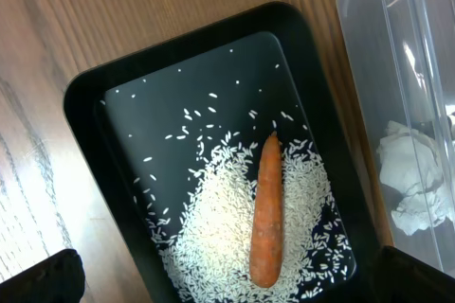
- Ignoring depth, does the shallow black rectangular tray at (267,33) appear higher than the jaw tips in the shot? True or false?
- true
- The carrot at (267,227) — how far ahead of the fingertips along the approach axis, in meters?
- around 0.133 metres
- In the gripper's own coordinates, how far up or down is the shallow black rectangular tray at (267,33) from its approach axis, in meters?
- up by 0.051 metres
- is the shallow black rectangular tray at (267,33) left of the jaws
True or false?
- false
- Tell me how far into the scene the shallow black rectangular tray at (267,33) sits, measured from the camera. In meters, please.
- around 0.261 metres
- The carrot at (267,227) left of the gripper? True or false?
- false
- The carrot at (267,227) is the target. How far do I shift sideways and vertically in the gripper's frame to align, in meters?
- right by 0.036 metres, down by 0.094 metres
